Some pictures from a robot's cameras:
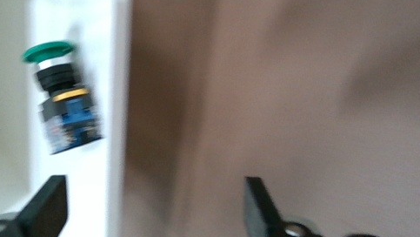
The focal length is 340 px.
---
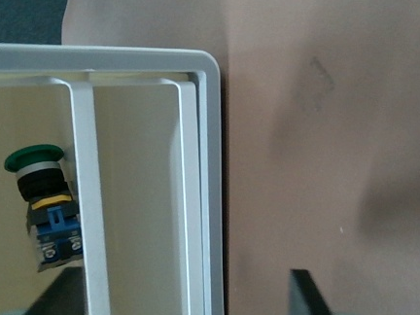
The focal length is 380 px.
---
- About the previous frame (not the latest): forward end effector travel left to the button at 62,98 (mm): 91
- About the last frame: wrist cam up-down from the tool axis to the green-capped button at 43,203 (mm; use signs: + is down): -22
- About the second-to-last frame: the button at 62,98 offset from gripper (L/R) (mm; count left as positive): +75
